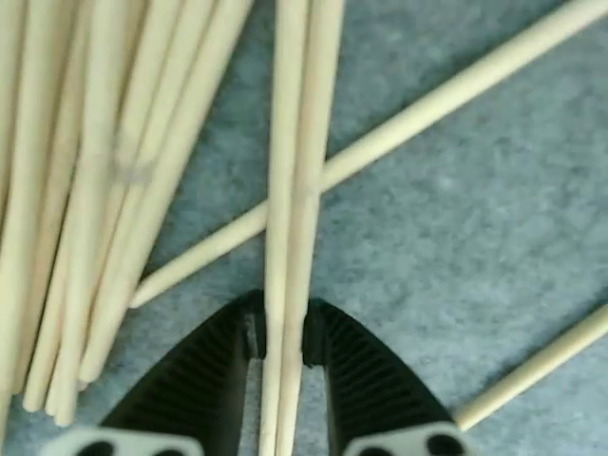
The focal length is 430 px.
Give me the direct distance from the crossing chopstick located at (446,90) to the spot at pixel (560,90).
[A] 0.027 m
[B] 0.013 m
A
Could you tell me how far apart the spot at pixel (40,113) and the spot at pixel (332,208) really are?
[A] 0.073 m
[B] 0.112 m
A
Going by depth from the camera, is the spot at pixel (21,399) the nearer one relative to the spot at pixel (560,90)?
[A] No
[B] Yes
A
How far is the crossing chopstick located at (446,90) from me, looking through this camera?
[A] 0.377 m
[B] 0.097 m
[C] 0.153 m
[D] 0.240 m
B
